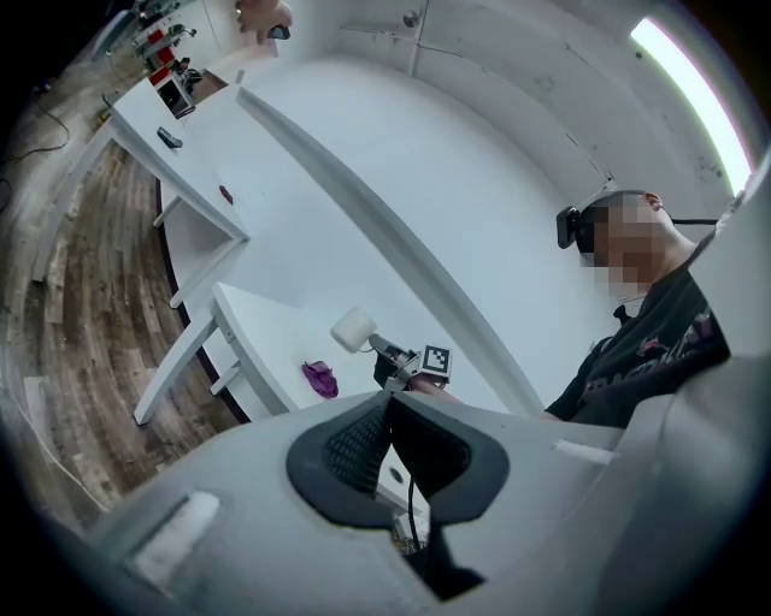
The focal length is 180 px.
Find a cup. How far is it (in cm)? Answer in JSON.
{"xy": [353, 327], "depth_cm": 41.7}
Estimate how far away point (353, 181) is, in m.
0.99
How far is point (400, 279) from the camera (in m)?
1.02
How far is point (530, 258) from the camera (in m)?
0.98
